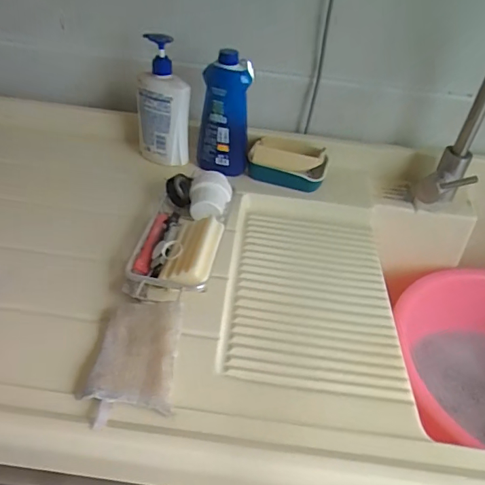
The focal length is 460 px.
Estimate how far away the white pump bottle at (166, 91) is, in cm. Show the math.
Endpoints: (163, 33), (163, 165)
True size ≈ 21.2 cm
Size in pixels = 165 - 33 = 132 px
Distance from the camera = focal length * true size / size in pixels = 460 * 21.2 / 132 = 73.9 cm
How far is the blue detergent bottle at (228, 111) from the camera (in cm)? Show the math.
Endpoints: (230, 48), (219, 172)
True size ≈ 19.7 cm
Size in pixels = sqrt((230 - 219)^2 + (172 - 48)^2) = 124 px
Distance from the camera = focal length * true size / size in pixels = 460 * 19.7 / 124 = 73.1 cm
